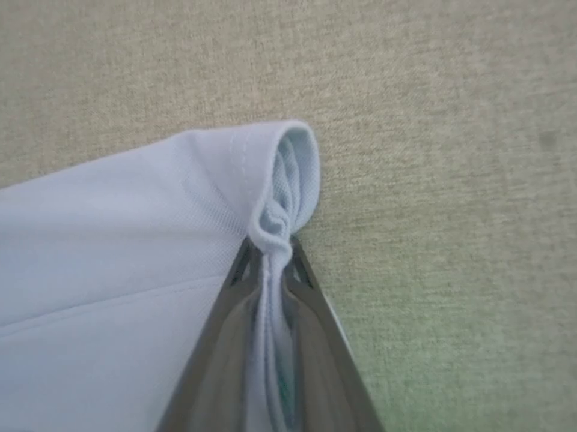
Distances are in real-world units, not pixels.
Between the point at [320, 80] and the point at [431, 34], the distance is 3.7 centimetres.
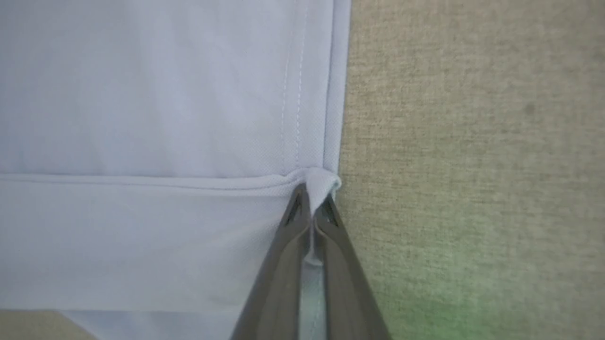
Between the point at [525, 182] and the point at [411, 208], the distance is 3.6 centimetres.
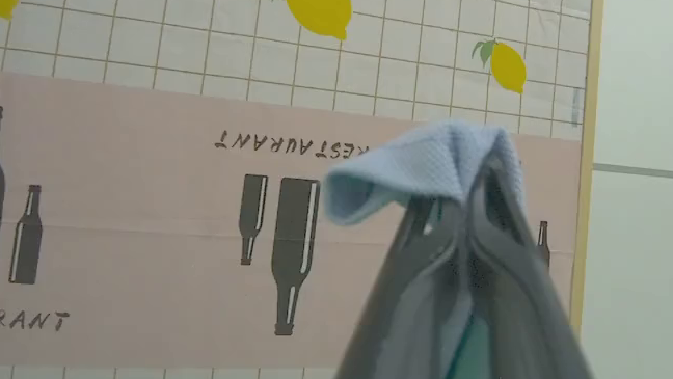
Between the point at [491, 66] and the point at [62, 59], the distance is 51.0 centimetres.
